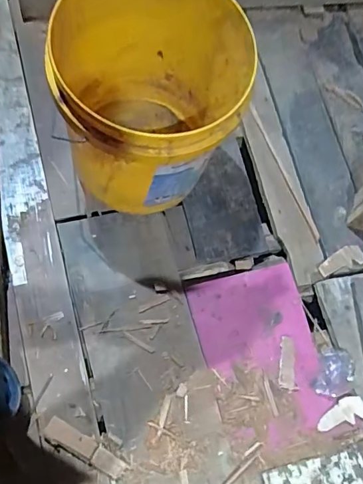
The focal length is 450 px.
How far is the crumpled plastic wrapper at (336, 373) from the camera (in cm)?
71.3
